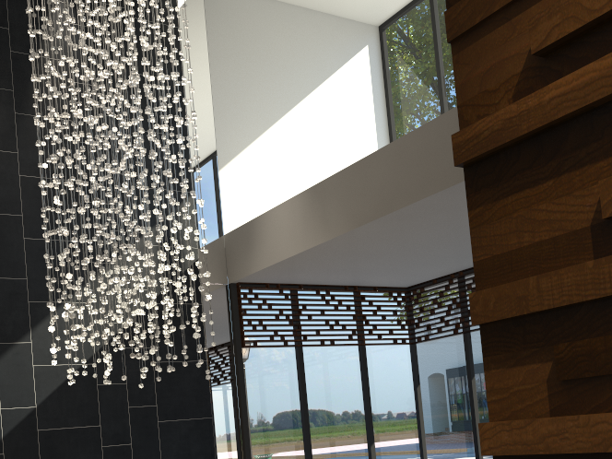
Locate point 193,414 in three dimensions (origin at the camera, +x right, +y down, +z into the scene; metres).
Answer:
(-1.08, 1.75, 7.41)

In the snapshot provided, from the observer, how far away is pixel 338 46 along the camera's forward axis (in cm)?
962

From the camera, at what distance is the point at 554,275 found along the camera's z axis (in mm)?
1029

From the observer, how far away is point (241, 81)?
874 centimetres

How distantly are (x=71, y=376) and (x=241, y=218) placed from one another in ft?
9.43

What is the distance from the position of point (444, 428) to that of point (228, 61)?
4.51 meters

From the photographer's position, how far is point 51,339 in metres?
6.88

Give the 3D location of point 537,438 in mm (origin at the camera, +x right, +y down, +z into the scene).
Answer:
(305, 271, 1013)

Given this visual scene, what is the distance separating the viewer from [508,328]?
110 centimetres

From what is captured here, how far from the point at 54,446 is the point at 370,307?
3818 millimetres

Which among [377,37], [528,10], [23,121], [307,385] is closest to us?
[528,10]

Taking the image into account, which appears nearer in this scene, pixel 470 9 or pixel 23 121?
pixel 470 9

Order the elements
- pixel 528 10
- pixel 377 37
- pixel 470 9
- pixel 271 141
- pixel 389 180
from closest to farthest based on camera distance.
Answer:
pixel 528 10 < pixel 470 9 < pixel 389 180 < pixel 271 141 < pixel 377 37

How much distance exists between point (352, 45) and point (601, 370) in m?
9.07

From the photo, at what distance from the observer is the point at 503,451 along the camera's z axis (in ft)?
3.47

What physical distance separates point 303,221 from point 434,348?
8.98 feet

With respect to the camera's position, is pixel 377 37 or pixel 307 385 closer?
pixel 307 385

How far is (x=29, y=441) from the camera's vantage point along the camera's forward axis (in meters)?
6.53

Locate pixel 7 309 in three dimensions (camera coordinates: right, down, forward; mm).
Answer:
(-2545, 677, 6759)

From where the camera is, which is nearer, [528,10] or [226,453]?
[528,10]

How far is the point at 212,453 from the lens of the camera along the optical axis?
292 inches

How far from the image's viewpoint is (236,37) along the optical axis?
8.84m

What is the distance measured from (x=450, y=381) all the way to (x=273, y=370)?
1.99m
